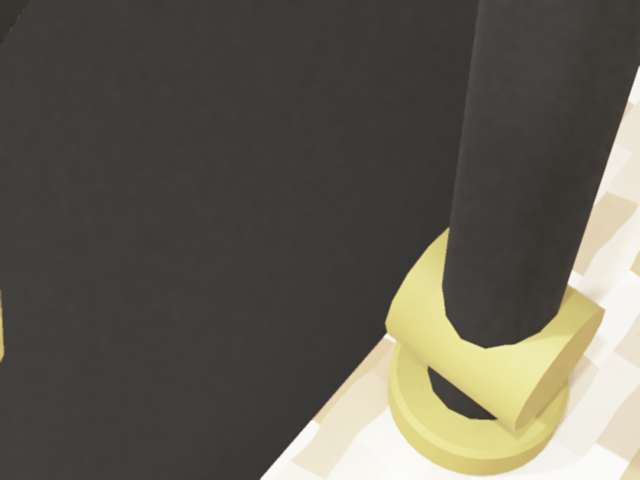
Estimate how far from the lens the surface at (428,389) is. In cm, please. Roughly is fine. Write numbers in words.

seventy-one centimetres

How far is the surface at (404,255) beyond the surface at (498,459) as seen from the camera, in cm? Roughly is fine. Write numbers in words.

one hundred seven centimetres

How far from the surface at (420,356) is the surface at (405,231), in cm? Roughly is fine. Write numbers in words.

one hundred twelve centimetres

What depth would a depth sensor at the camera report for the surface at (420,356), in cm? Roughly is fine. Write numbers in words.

sixty-seven centimetres

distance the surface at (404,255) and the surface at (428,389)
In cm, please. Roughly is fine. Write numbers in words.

one hundred five centimetres

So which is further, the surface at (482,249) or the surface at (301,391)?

the surface at (301,391)

